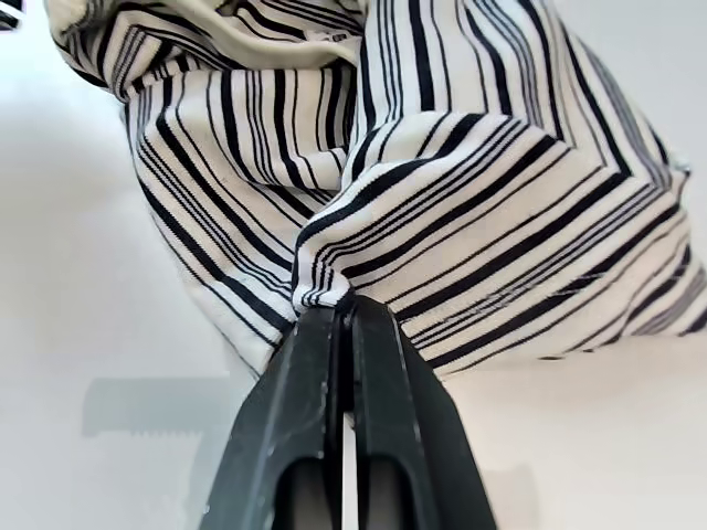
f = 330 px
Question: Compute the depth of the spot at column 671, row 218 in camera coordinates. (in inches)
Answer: 3.7 in

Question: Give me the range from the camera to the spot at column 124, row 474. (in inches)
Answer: 3.8 in

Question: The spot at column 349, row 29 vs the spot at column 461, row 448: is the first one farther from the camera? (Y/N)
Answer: Y

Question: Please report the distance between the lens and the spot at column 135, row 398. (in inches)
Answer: 4.0 in

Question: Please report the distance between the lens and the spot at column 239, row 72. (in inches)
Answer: 5.0 in

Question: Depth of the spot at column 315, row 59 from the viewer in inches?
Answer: 5.0 in

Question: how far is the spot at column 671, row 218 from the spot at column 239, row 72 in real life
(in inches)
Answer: 5.9 in

